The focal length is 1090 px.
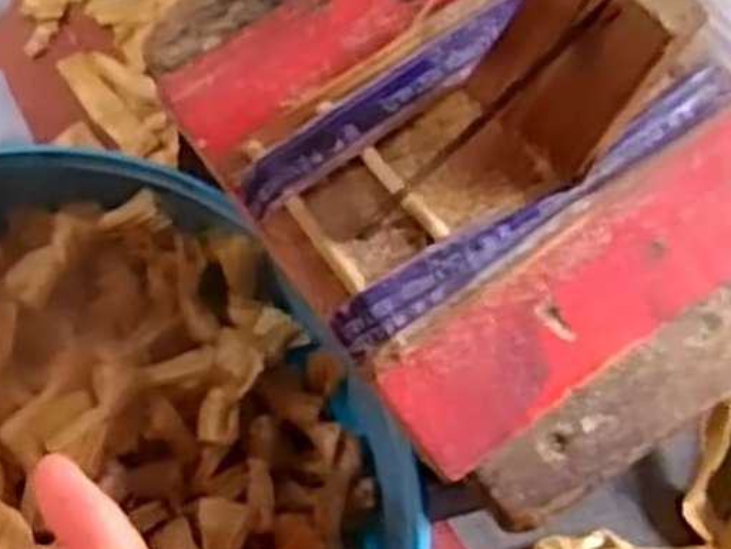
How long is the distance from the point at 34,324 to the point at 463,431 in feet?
0.65

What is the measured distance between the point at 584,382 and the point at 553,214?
2.30 inches

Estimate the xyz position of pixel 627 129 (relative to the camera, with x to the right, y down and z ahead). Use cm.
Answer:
(8.6, -4.8, 38.0)

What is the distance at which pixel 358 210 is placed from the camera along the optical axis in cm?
35.5

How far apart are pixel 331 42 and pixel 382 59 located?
0.03m

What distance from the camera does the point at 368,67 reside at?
1.213 ft

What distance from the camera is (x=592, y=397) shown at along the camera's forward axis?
1.261 ft

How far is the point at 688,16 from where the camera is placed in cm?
31.4

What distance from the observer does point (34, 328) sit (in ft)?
1.49

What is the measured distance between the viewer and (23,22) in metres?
0.83

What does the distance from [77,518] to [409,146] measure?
0.17m

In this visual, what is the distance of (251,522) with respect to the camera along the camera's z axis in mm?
454

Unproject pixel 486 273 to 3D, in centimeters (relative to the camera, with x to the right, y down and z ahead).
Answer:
(3.7, 0.0, 35.3)

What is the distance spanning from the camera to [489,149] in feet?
1.21

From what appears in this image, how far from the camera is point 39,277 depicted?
451mm

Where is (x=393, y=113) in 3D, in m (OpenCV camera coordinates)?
(0.009, -0.052, 0.361)
